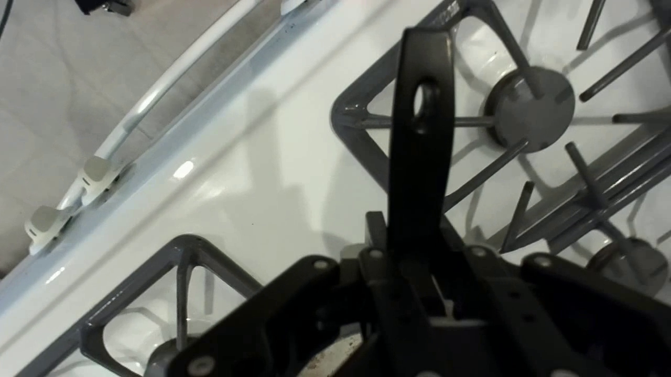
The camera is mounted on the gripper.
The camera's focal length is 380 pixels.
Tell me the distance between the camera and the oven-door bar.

41.5 cm

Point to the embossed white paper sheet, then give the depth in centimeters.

Not in view

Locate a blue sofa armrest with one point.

Not visible

